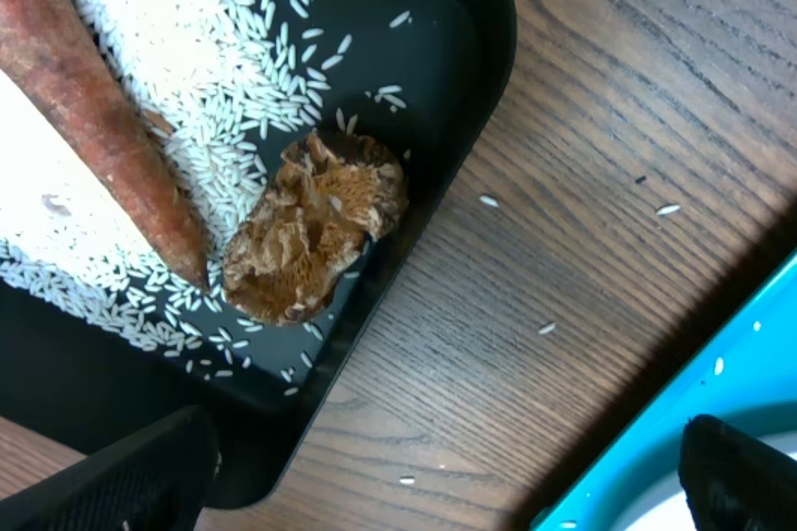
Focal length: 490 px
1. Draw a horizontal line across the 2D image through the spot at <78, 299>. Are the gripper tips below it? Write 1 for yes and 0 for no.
1
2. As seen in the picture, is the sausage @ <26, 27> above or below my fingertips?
Above
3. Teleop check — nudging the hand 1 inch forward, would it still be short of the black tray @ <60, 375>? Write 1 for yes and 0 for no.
1
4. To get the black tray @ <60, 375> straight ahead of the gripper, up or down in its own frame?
Down
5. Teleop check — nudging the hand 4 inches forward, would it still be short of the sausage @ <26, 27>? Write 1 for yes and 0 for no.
0
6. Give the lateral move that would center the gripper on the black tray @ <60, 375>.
Left 13.9 centimeters
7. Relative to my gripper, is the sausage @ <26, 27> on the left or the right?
Left
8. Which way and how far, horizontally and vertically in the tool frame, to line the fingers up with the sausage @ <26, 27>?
Left 11.0 centimeters and up 7.2 centimeters
